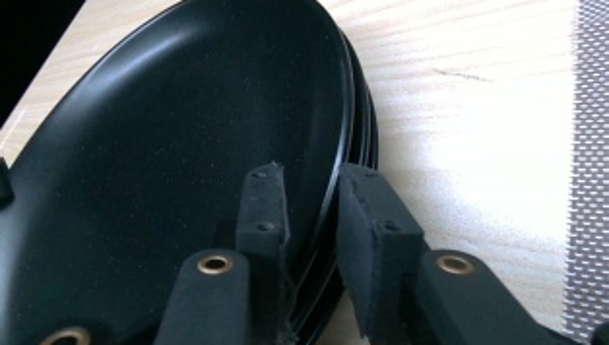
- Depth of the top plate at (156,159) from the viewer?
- Approximately 21.5 centimeters.
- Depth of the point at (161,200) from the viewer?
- Approximately 20.2 centimeters.
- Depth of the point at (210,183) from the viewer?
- Approximately 19.1 centimeters.
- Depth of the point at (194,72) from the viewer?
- Approximately 22.3 centimeters.
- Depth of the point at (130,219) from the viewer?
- Approximately 20.7 centimeters.
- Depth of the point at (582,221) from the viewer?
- Approximately 12.5 centimeters.
